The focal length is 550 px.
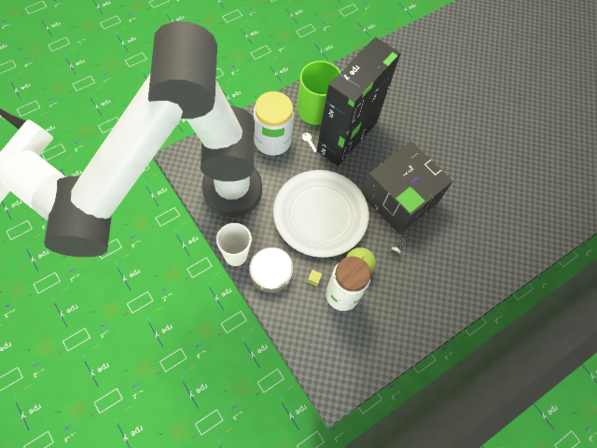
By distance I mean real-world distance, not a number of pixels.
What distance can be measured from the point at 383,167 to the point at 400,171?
1.35 inches

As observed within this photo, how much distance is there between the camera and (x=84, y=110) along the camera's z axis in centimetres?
226.2

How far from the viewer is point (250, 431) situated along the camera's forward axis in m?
1.815

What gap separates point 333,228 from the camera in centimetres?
114.2

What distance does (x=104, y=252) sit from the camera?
888mm

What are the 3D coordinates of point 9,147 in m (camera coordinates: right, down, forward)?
(-0.471, -0.126, 0.899)

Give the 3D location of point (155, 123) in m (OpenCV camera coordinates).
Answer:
(-0.207, -0.145, 0.799)

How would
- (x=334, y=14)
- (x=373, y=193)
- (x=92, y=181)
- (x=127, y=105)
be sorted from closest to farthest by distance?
(x=92, y=181) < (x=373, y=193) < (x=127, y=105) < (x=334, y=14)

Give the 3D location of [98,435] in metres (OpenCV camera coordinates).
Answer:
(-0.647, 0.683, 1.782)

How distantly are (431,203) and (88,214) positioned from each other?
25.97 inches

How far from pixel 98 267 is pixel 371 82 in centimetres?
137.9

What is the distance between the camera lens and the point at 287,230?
1.125 metres

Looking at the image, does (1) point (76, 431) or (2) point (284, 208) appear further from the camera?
(1) point (76, 431)

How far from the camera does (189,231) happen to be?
208.0cm

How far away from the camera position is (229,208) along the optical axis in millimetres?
1111

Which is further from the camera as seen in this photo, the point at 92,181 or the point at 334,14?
the point at 334,14

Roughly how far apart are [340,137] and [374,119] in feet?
0.466

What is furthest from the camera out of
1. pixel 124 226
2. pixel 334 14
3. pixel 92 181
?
pixel 334 14

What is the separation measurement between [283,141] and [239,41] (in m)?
1.463

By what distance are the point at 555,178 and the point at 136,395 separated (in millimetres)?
1435

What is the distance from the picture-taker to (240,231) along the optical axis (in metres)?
1.058

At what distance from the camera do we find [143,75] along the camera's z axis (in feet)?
7.709
